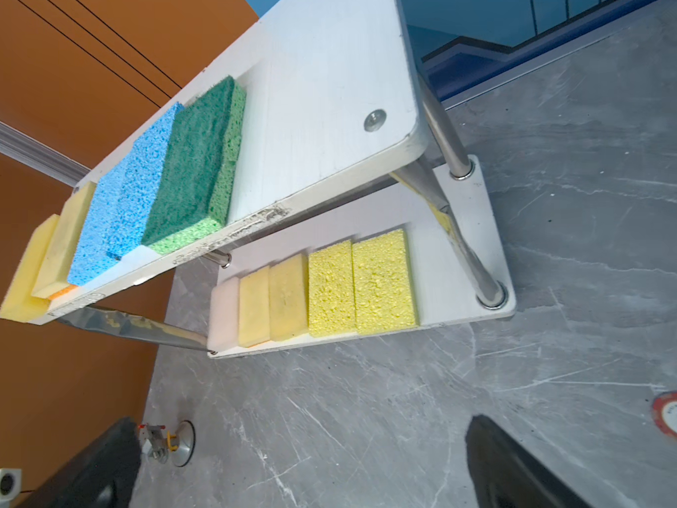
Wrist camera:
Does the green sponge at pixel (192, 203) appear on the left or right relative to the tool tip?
left

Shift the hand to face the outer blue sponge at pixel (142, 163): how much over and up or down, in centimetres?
left by 14 cm and up by 1 cm

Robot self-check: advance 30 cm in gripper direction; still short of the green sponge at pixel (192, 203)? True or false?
false

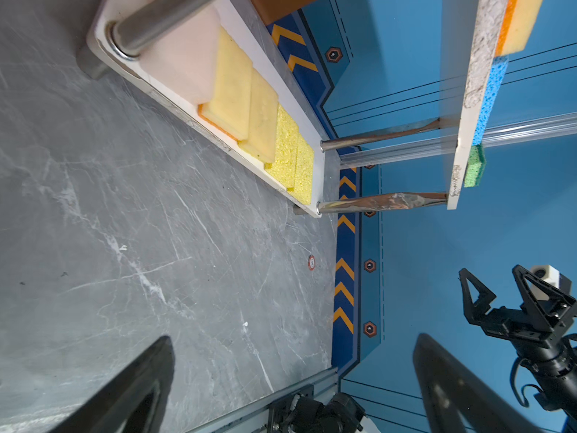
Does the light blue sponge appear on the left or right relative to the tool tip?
right

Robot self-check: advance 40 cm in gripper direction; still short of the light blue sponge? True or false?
false

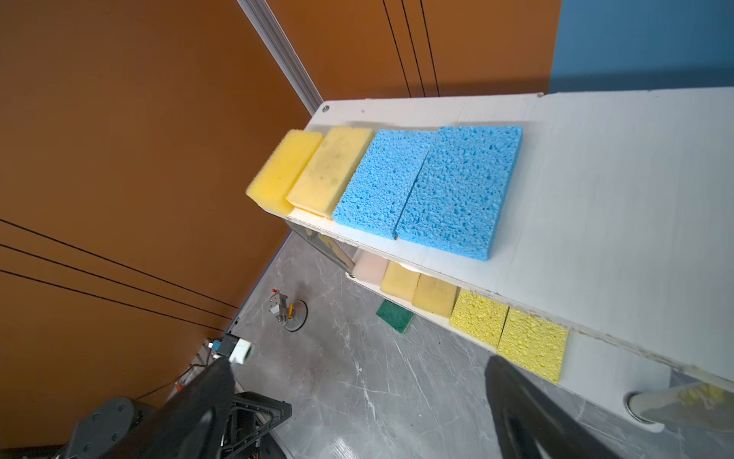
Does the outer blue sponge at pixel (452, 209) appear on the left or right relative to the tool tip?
right

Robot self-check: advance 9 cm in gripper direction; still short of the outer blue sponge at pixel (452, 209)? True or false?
true

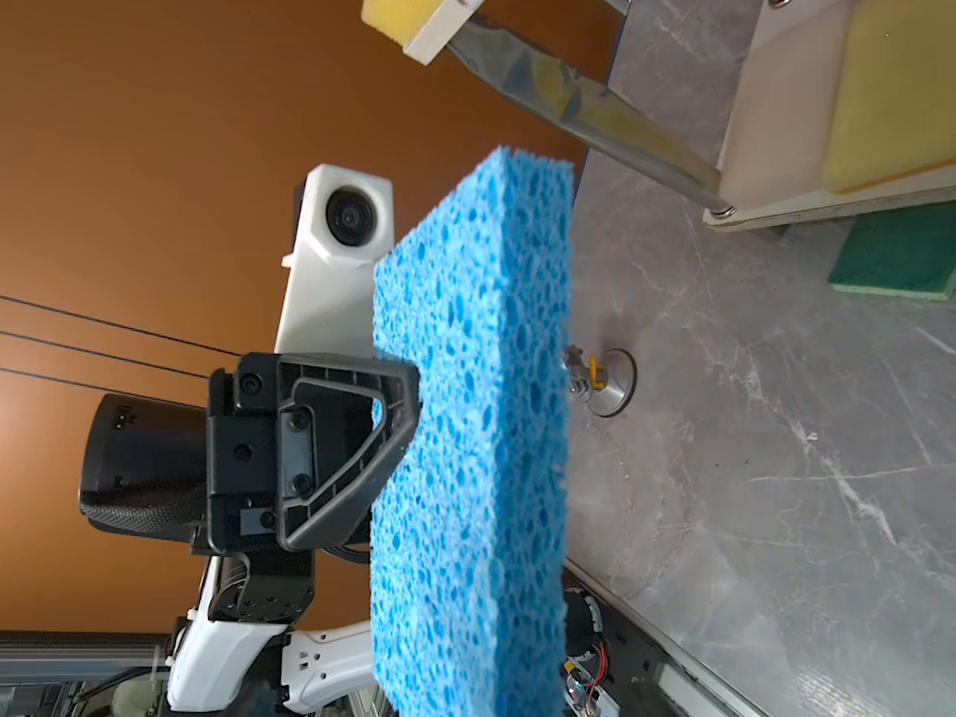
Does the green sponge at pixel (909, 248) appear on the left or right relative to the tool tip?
right

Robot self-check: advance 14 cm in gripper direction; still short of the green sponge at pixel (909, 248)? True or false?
true

